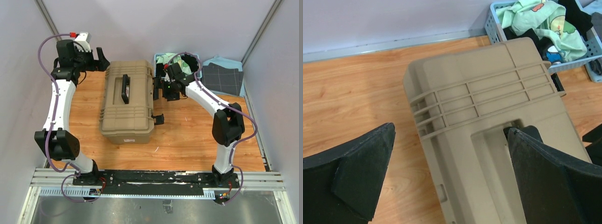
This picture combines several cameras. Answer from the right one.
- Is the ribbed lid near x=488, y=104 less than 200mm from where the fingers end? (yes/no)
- Yes.
